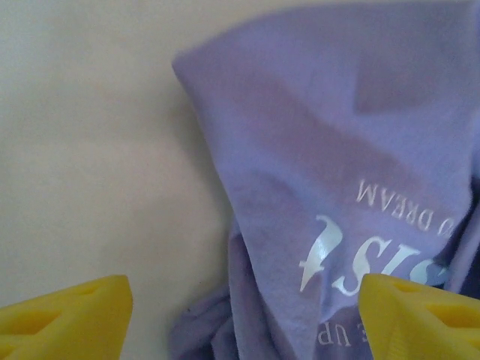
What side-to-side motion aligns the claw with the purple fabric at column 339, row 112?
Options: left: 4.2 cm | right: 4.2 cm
right: 4.2 cm

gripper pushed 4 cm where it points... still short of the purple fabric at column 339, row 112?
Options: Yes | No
Yes

